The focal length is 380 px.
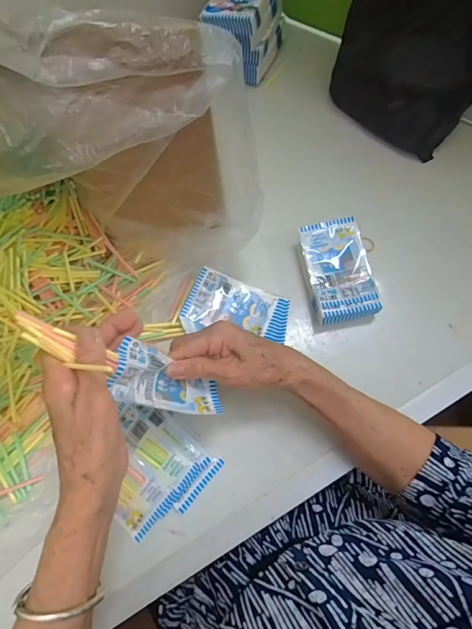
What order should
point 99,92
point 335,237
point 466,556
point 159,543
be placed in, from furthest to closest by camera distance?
point 335,237, point 159,543, point 466,556, point 99,92

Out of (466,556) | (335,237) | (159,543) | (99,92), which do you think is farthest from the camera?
(335,237)

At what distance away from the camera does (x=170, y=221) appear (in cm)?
40.3

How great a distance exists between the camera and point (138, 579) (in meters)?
0.376

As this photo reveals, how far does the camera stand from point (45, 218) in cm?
44.1

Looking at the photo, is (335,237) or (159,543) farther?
(335,237)

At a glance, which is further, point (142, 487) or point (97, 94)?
point (142, 487)

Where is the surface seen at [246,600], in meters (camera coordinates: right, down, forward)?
(0.009, 0.239, 0.325)

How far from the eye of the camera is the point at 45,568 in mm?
259

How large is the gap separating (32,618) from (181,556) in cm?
15.4

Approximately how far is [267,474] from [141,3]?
2.364ft

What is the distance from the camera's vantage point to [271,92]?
700 millimetres

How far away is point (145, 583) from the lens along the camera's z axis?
375 millimetres

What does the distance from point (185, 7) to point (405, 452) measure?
690 mm

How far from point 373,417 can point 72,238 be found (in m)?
0.381

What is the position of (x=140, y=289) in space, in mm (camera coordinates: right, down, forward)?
(-114, -30, 456)

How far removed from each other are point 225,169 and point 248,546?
0.385 meters

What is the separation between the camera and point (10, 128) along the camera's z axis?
8.99 inches

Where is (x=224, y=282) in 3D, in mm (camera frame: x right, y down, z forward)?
(-14, -39, 456)

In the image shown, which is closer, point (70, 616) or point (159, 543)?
point (70, 616)

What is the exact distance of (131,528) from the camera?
1.262ft

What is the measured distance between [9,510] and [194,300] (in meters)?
0.285

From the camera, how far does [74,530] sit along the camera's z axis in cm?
26.2
